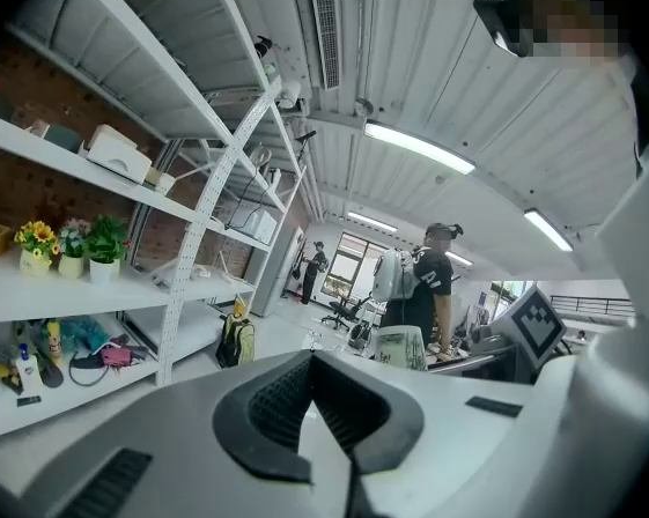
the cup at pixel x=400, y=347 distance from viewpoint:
16.6 cm
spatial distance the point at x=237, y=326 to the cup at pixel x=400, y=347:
136.3 cm
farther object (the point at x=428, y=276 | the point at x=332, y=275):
The point at x=332, y=275
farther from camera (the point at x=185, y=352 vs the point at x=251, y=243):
The point at x=251, y=243
